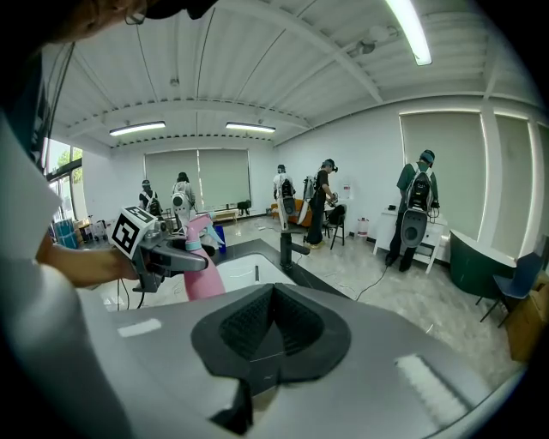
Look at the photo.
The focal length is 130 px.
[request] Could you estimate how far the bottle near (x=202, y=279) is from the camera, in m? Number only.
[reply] 0.21
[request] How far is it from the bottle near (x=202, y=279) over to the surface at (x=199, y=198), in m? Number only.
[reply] 4.58
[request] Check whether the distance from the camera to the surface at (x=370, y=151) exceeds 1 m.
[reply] yep
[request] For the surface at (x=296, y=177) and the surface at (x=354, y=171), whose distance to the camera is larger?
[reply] surface at (x=296, y=177)
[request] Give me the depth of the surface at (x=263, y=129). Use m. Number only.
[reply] 2.81
